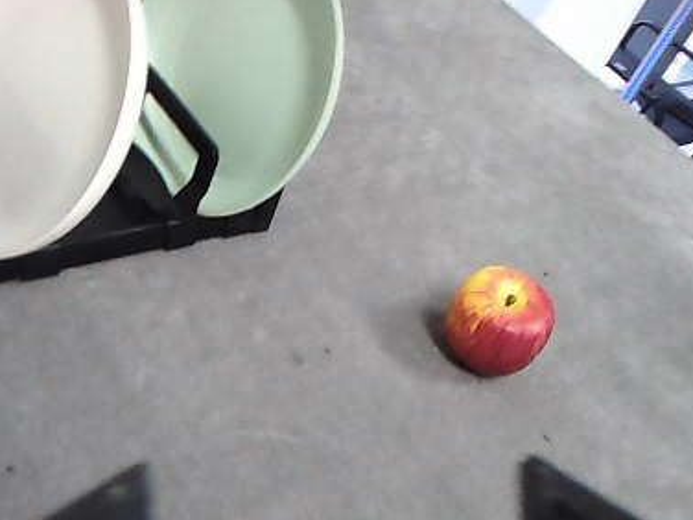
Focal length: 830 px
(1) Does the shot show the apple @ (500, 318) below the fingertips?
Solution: no
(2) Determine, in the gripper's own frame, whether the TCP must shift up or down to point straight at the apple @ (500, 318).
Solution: down
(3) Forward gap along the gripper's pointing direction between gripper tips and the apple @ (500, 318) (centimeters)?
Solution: ~41.0 cm
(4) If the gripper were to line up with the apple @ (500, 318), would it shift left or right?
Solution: right
